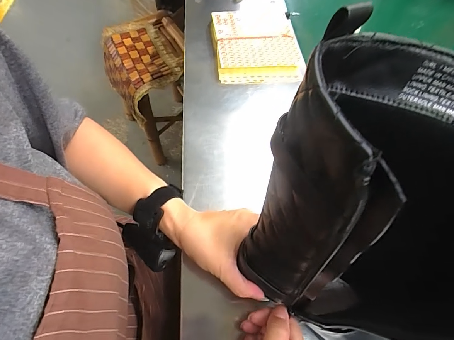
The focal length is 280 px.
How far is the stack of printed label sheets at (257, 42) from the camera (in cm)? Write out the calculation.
Opposite edges: (213, 46), (299, 46)
Actual size ≈ 17.6 cm
Apparent size = 299 - 213 = 86 px
Distance from the camera = focal length * actual size / apparent size = 280 * 17.6 / 86 = 57.3 cm
